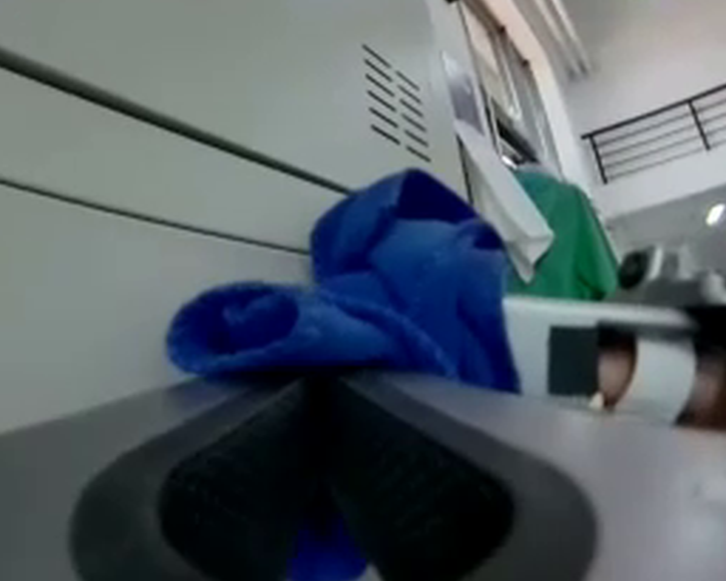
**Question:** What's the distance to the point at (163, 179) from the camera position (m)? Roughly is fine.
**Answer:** Approx. 0.11 m

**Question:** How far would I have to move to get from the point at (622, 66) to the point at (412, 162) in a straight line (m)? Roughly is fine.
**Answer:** Approx. 6.72 m

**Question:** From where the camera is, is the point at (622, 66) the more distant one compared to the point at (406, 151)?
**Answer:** Yes

